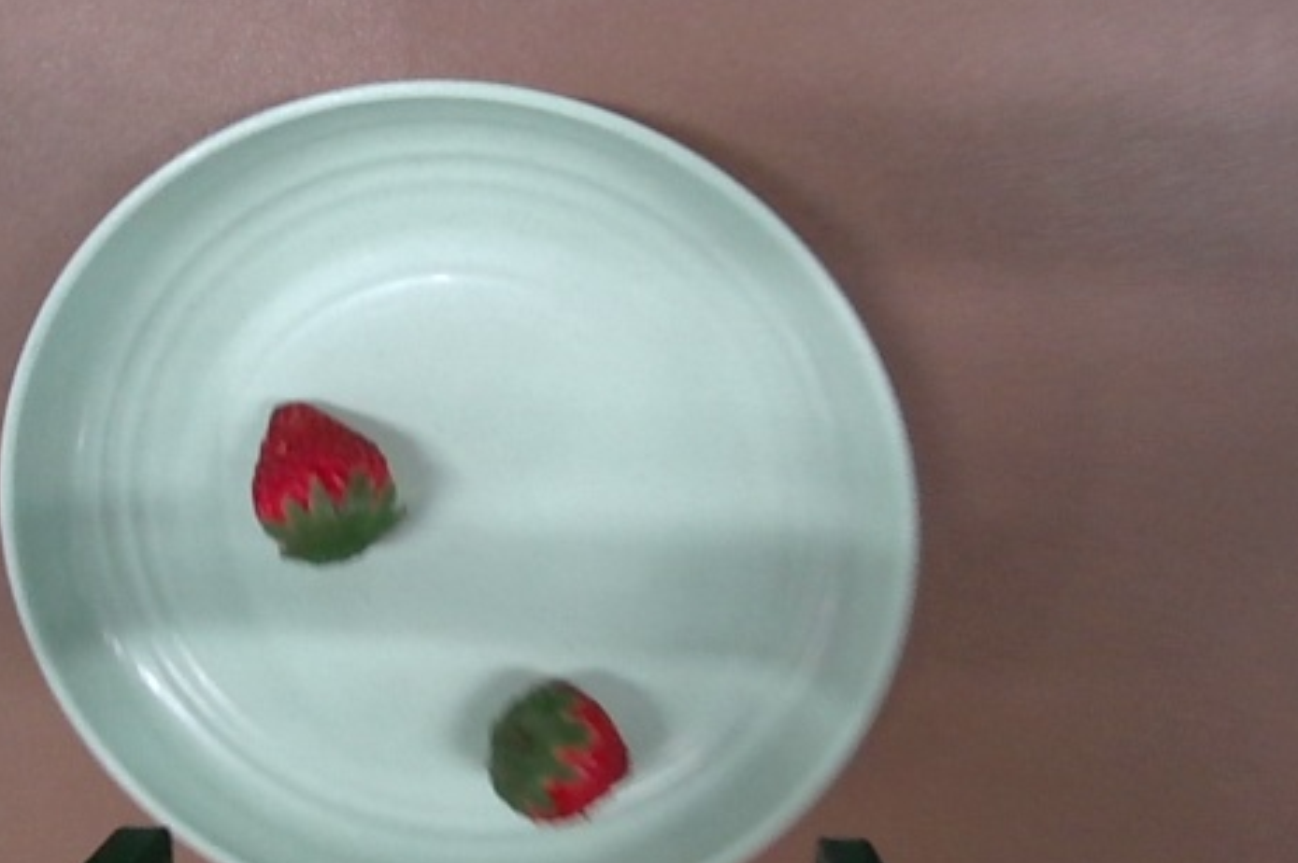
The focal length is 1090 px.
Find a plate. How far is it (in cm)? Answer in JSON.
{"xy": [780, 309], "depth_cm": 22.3}
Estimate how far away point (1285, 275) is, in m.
0.233
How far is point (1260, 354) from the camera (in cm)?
23.8
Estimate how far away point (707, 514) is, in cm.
25.2
